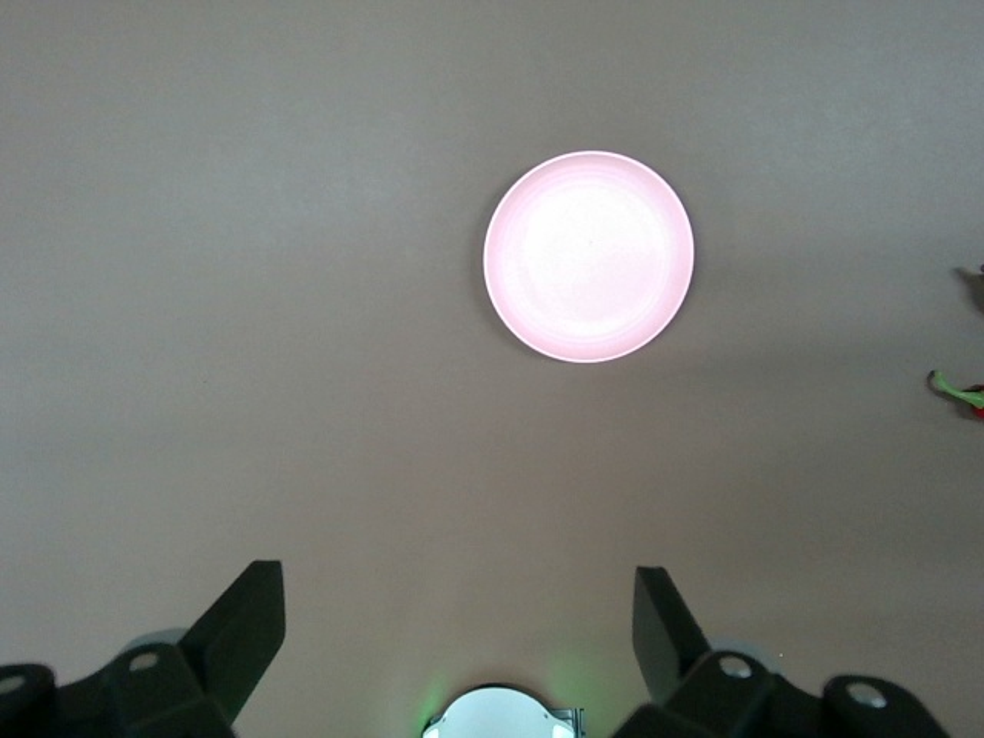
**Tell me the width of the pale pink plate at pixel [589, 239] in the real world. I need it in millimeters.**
198 mm.

